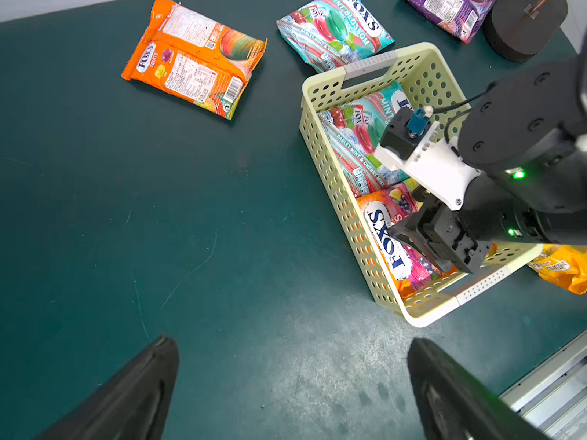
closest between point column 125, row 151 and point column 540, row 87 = point column 540, row 87
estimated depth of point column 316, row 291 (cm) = 32.9
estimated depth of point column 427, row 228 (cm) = 24.2
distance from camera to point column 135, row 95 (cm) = 33.7
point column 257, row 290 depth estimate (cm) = 31.8
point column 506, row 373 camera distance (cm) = 35.0
